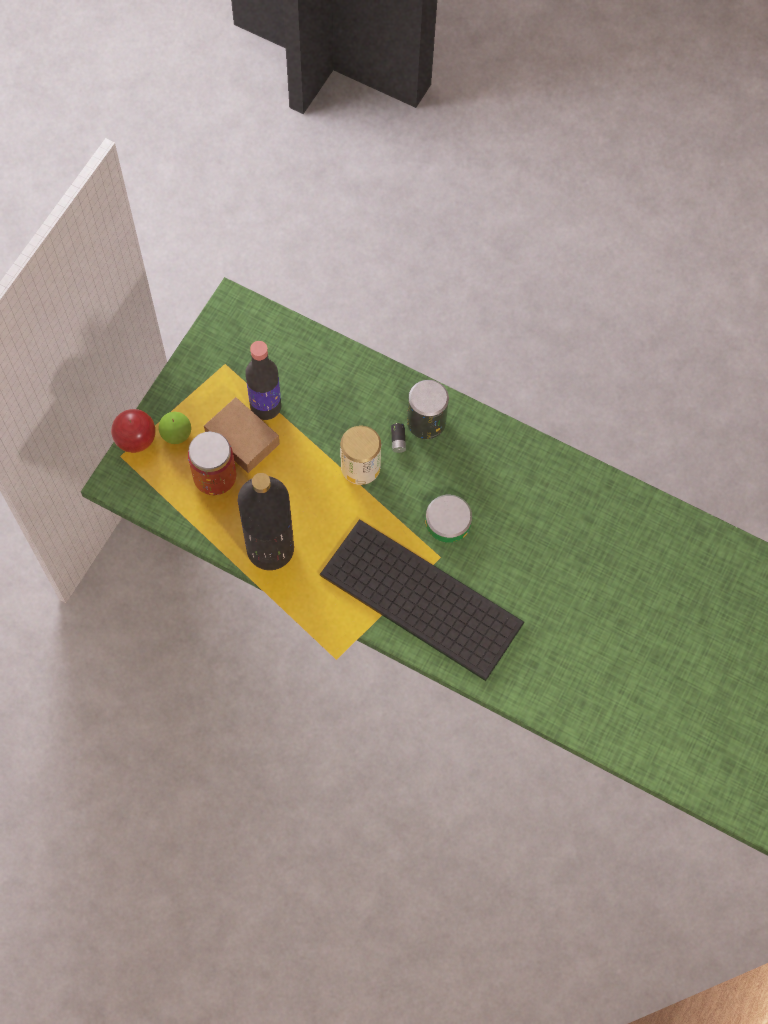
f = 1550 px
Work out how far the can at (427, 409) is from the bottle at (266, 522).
0.41 meters.
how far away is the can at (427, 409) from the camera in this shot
2.84 meters.
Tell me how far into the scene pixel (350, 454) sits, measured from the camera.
2.80 meters.
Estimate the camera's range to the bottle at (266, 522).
2.62 meters.
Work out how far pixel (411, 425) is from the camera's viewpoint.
2.91 meters.
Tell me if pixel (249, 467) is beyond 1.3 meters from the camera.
Yep.
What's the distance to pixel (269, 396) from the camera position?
2.86 meters.
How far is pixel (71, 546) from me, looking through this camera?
3.62 meters.
